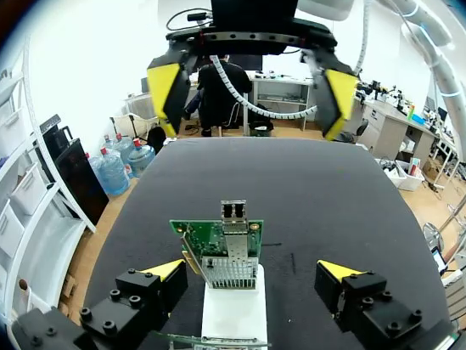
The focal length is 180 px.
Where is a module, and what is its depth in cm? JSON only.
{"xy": [221, 249], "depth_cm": 13.3}
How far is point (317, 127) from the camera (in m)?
2.600
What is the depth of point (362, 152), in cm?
49.9
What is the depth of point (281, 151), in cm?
47.6
